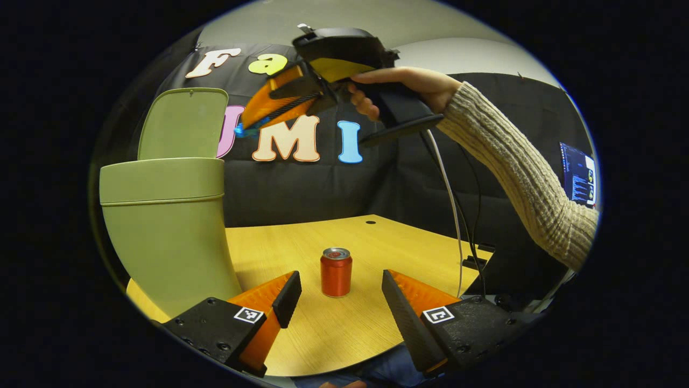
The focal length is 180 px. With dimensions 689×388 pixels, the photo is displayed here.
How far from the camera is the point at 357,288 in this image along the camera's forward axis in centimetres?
29.2

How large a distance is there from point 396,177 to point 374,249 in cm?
60.3

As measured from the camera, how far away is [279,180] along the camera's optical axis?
72.7 cm

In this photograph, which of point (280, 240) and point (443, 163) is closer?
point (280, 240)

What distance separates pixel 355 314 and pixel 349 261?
0.11 meters

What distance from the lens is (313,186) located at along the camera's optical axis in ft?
2.68

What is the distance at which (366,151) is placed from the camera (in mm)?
950

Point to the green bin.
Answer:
(167,226)

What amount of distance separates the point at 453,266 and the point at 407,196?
0.65 metres

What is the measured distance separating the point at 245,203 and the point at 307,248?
0.38 m

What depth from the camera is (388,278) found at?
0.401ft

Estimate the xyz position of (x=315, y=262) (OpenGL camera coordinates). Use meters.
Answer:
(-0.073, -0.195, -0.406)

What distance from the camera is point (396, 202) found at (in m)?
0.99

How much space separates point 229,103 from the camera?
1.758 ft

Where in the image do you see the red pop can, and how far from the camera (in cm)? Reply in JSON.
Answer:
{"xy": [336, 272], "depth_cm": 24.3}

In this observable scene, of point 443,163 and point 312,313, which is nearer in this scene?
point 312,313

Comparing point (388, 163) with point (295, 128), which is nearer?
point (295, 128)

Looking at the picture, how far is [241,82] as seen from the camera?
0.54 meters

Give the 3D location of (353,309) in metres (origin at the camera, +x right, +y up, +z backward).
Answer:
(0.016, -0.215, -0.224)

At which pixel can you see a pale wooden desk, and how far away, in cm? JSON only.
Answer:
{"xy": [344, 237], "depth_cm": 61.2}
